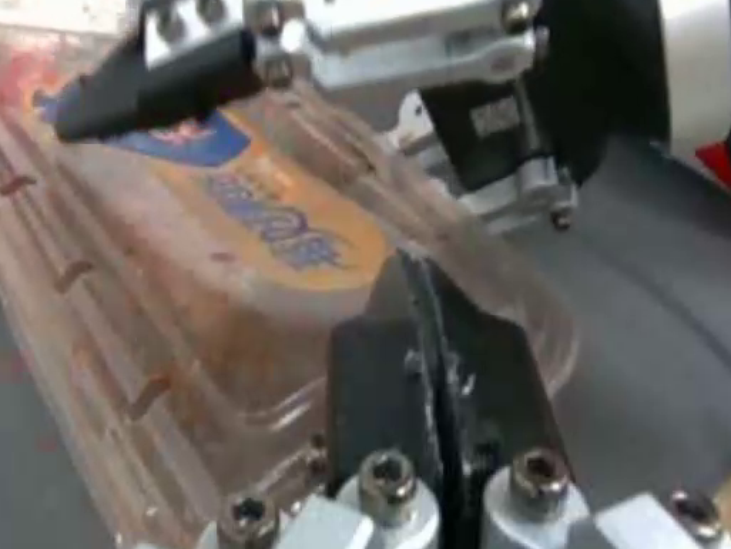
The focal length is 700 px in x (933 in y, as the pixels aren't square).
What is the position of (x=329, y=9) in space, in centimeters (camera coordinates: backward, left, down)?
(-11.9, 0.6, -3.4)

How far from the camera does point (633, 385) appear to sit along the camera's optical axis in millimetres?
216

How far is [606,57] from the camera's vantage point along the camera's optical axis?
5.59 inches

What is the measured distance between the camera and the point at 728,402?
0.219 metres

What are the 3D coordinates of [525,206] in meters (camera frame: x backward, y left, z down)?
(-0.172, -0.039, -0.013)

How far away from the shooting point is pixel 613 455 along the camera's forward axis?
0.193 m

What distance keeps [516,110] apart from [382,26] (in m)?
0.048

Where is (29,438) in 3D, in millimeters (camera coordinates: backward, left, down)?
(-159, 78, 29)

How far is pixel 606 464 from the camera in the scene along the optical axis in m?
0.191

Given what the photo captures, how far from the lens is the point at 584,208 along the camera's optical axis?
11.31 inches

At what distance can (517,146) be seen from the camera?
16.3 centimetres

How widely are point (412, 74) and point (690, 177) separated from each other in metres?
0.247

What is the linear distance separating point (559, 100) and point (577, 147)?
0.015 metres

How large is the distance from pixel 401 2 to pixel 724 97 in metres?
0.064

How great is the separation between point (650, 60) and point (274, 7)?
0.231ft

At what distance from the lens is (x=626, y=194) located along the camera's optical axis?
12.00 inches

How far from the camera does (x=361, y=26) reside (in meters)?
0.118
